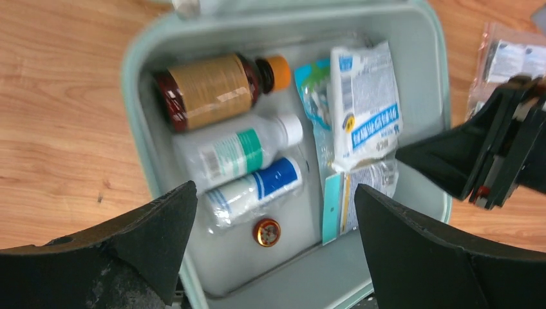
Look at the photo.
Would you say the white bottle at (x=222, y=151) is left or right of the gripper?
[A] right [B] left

B

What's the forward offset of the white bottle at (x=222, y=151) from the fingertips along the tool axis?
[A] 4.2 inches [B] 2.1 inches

B

